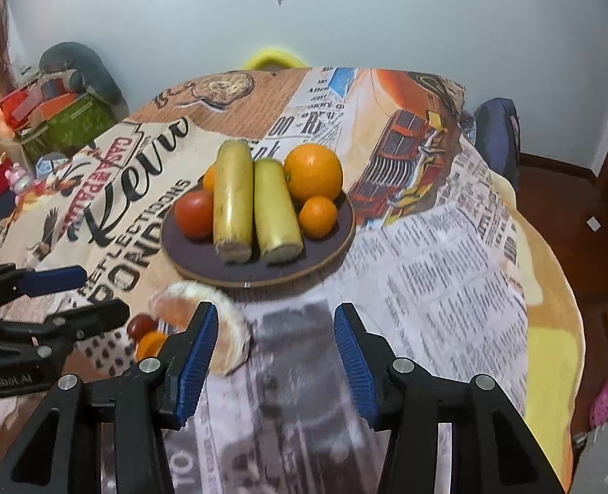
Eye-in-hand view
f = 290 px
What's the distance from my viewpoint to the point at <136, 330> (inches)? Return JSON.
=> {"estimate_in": 7.9}
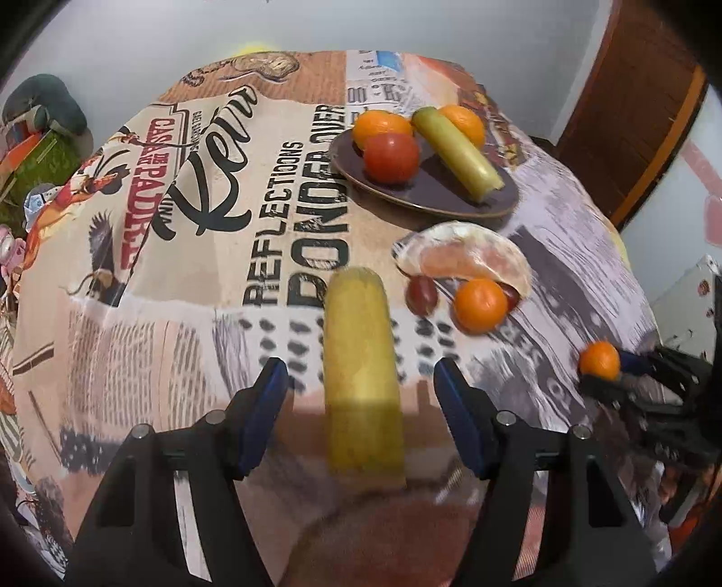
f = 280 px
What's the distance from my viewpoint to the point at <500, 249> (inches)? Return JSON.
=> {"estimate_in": 7.5}
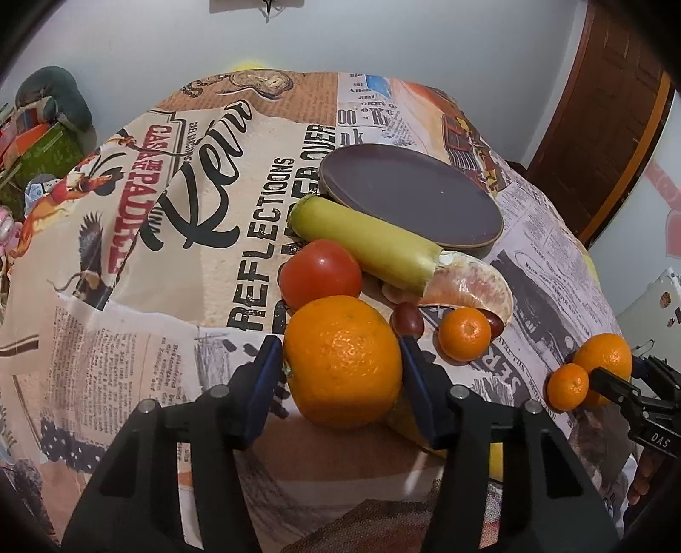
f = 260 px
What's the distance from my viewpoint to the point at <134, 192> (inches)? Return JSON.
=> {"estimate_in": 7.5}
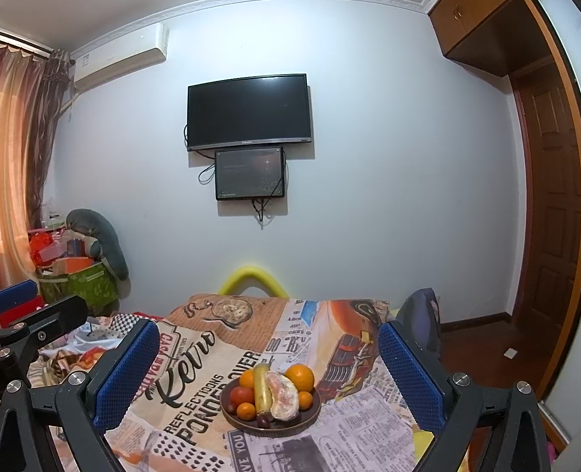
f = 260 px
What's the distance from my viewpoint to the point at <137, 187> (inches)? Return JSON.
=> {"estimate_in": 59.9}
